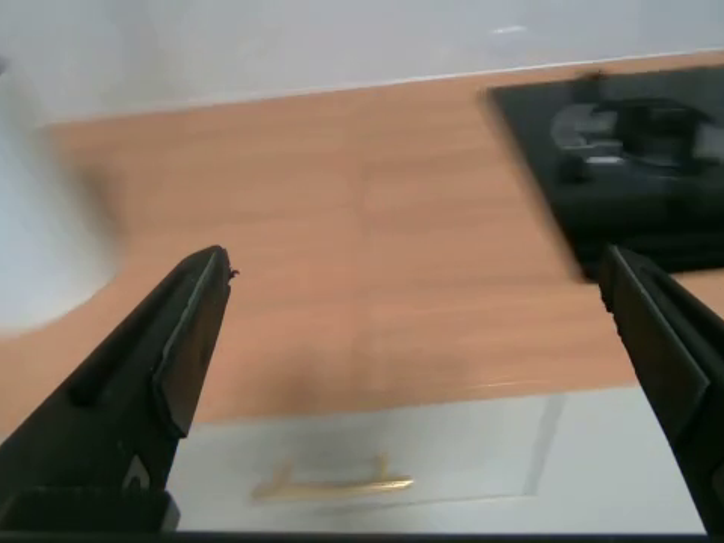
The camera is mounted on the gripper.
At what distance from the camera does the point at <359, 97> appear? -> 0.68 meters
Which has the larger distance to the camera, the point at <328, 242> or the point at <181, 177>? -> the point at <181, 177>
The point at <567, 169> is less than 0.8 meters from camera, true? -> yep
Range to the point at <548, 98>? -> 0.65 meters
